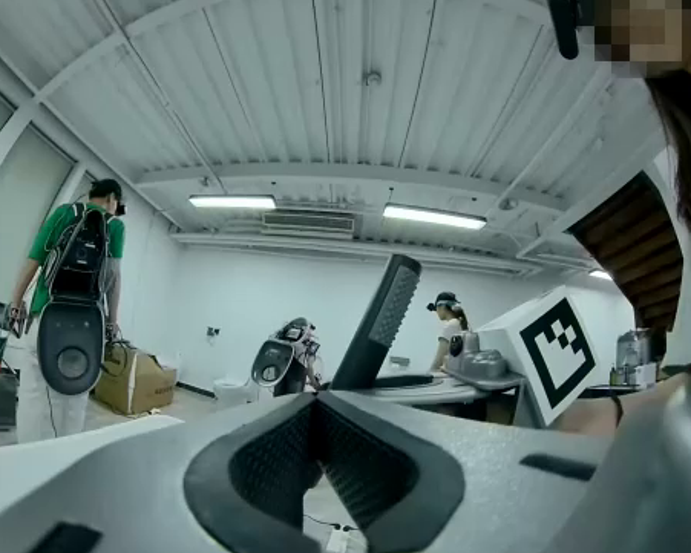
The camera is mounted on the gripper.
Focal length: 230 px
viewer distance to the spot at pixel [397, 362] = 3444 mm
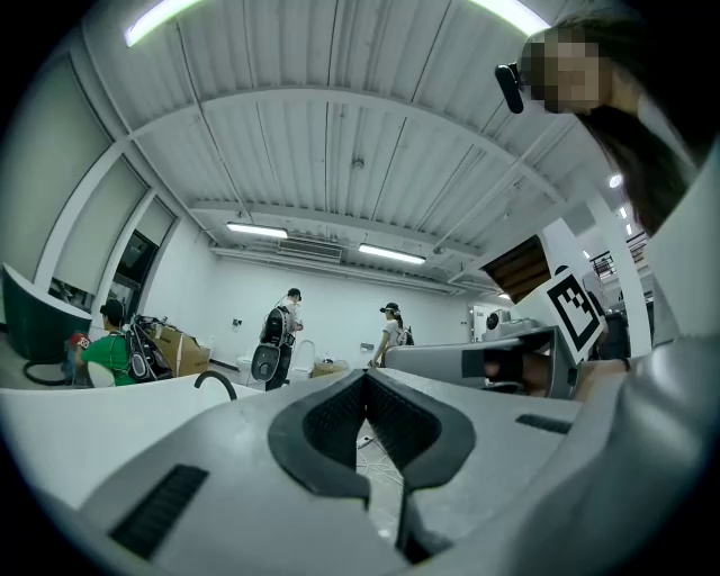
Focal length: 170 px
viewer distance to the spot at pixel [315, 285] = 3987 mm
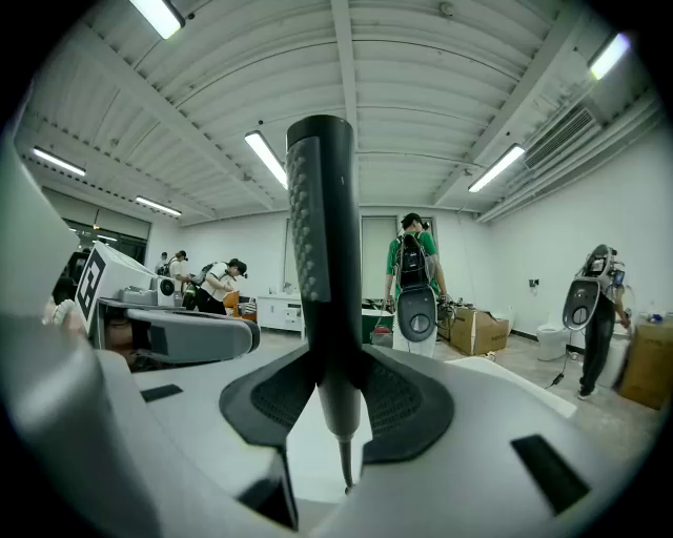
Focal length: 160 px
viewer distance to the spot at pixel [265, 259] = 3735 mm
